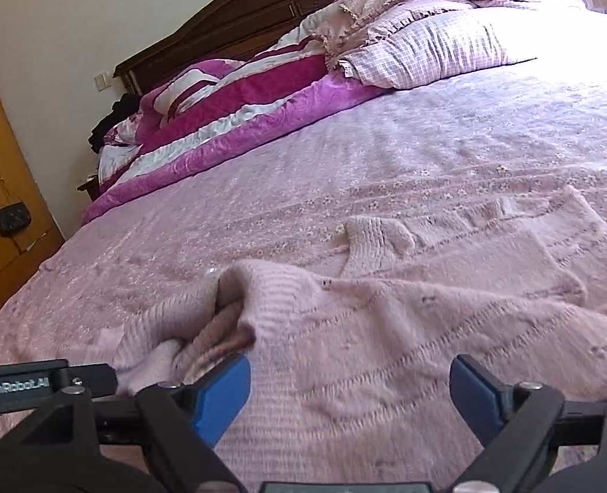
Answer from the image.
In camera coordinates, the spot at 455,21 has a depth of 107.3 centimeters.
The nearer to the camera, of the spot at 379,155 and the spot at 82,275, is the spot at 379,155.
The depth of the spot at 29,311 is 68.8 centimeters.
